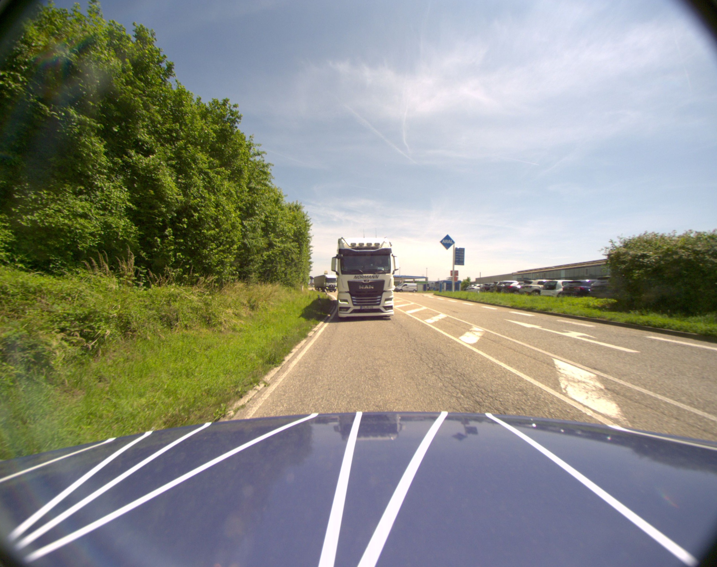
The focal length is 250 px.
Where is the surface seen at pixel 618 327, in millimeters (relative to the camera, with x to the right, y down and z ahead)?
(8497, 1334, 8259)

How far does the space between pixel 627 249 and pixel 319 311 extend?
15035 mm

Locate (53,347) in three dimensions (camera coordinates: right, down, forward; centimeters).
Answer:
(-429, 85, 353)

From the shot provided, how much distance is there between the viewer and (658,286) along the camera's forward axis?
366 inches

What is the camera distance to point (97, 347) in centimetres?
446

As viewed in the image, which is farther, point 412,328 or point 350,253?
point 350,253

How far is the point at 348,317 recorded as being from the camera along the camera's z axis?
419 inches

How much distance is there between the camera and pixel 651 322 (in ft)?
26.3

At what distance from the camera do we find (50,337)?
386 centimetres

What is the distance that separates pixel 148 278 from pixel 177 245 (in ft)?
4.69

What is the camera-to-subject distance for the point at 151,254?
6.66m

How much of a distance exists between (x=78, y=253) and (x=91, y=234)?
47 cm

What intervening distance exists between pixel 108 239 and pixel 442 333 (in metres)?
9.39

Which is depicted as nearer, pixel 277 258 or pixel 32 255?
pixel 32 255

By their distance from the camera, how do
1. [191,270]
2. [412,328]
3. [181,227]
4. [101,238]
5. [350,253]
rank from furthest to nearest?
[350,253]
[412,328]
[191,270]
[181,227]
[101,238]

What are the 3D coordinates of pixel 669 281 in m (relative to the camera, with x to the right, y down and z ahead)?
(11.03, -0.18, 8.98)

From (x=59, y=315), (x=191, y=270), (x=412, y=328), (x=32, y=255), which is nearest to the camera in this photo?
(x=59, y=315)

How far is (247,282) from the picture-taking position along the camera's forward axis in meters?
13.7

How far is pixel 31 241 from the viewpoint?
4877 mm

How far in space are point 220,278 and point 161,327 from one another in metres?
4.10

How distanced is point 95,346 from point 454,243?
34.4 metres

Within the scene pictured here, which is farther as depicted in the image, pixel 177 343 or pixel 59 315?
pixel 177 343

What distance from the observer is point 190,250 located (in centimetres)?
767
